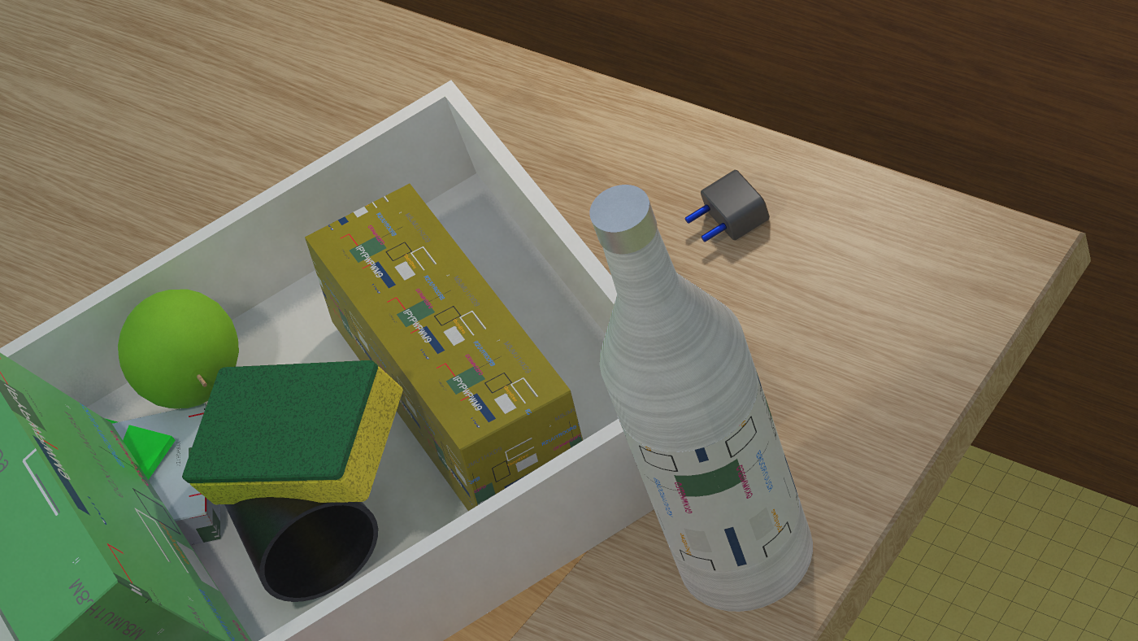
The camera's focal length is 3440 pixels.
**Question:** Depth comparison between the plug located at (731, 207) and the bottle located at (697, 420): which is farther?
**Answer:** the plug

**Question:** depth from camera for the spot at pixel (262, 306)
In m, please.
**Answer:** roughly 2.10 metres

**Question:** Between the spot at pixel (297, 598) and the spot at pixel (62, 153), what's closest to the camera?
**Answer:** the spot at pixel (297, 598)

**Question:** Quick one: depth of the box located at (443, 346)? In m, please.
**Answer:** roughly 1.94 metres

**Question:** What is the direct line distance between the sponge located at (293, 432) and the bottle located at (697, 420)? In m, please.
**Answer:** roughly 0.26 metres

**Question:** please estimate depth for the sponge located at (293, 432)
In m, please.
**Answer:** roughly 1.90 metres

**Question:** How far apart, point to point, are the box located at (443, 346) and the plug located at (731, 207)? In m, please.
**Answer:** roughly 0.21 metres

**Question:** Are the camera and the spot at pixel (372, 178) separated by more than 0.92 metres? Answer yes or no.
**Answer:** yes

